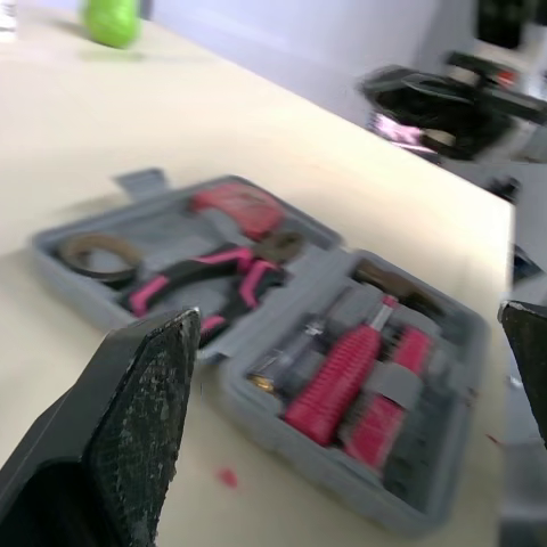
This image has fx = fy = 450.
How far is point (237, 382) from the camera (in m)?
0.206
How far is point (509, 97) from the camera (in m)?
0.250
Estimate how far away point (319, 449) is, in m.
0.194
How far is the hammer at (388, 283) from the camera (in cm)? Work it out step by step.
True size ≈ 7.3 cm
Edges: (356, 266), (445, 312)
Size in pixels = sqrt((445 - 356)^2 + (312 - 266)^2) = 100 px
Distance = focal length * true size / size in pixels = 450 * 7.3 / 100 = 32.9 cm
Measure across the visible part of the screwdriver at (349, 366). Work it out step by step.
True size ≈ 2.4 cm
Edges: (328, 355), (366, 376)
Size in pixels = sqrt((366 - 328)^2 + (376 - 355)^2) = 43 px
